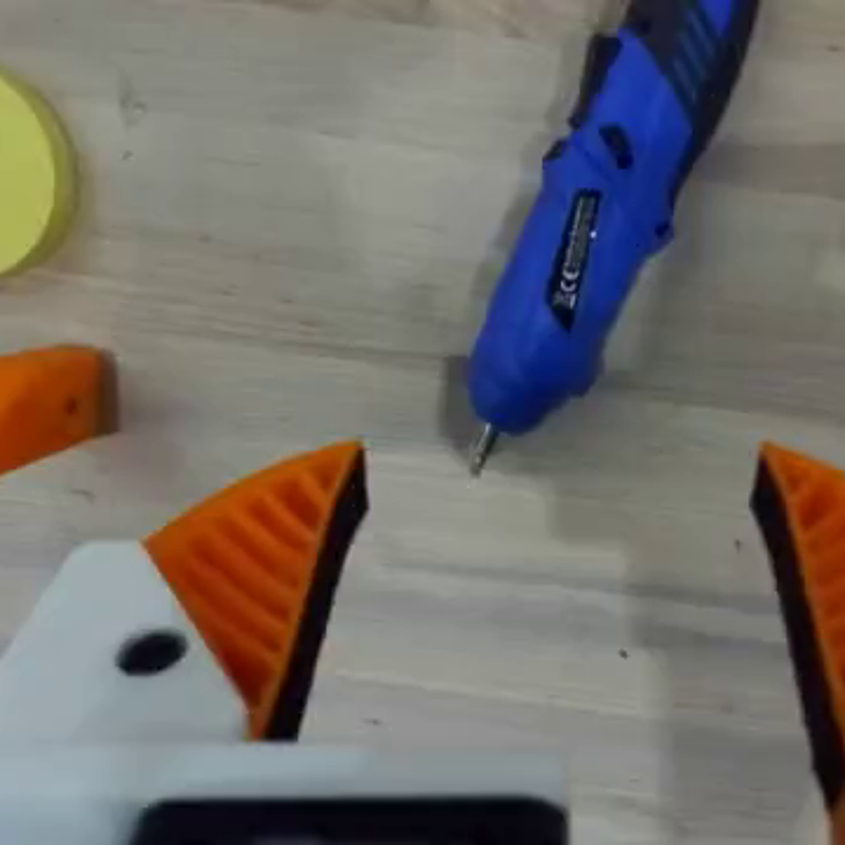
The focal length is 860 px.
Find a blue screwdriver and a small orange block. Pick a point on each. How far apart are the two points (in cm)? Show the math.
Blue screwdriver: pixel (667, 66), depth ≈ 30.5 cm
Small orange block: pixel (36, 402), depth ≈ 32.3 cm
Gap in the image plane ≈ 26.4 cm
Depth gap = 32.3 − 30.5 = 1.8 cm
Distance = √(gap in the image plane² + depth gap²) = √(26.4² + 1.8²) = 26.5 cm
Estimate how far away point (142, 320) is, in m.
0.367
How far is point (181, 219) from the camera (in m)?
0.363
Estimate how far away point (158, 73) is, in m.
0.353
